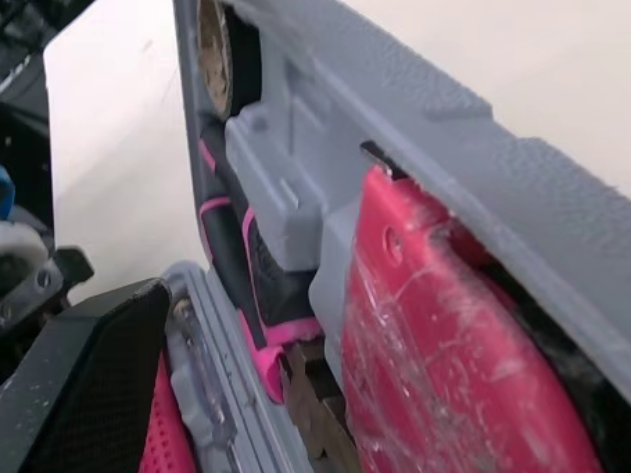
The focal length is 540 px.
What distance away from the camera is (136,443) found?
0.079m

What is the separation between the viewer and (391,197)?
0.216 feet

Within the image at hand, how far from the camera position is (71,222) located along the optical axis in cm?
36.9

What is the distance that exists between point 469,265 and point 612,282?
0.015 meters

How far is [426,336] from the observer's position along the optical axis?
0.206ft

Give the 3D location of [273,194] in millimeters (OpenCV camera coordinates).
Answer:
(-7, -7, 94)

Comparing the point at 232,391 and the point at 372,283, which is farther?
the point at 232,391

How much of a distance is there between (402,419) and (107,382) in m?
0.040

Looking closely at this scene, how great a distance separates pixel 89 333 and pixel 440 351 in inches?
1.75

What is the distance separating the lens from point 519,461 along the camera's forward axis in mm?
53

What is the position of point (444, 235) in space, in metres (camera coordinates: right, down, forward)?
(0.015, 0.000, 0.062)

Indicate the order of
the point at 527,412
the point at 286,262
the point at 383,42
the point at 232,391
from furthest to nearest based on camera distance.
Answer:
the point at 232,391, the point at 286,262, the point at 383,42, the point at 527,412

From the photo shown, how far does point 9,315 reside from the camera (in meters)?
0.173

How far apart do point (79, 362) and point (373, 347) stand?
0.038m

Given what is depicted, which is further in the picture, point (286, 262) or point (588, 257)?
point (286, 262)

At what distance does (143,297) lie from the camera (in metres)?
0.085

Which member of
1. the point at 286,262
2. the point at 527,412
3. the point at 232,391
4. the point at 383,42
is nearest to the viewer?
the point at 527,412

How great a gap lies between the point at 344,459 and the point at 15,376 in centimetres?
6.1

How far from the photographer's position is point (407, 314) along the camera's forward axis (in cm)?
6.5

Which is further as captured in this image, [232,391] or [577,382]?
[232,391]

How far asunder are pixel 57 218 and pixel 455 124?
1.236ft

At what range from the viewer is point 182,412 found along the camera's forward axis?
0.193 metres

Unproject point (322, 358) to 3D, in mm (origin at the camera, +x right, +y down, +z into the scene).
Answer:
(1, 24, 108)
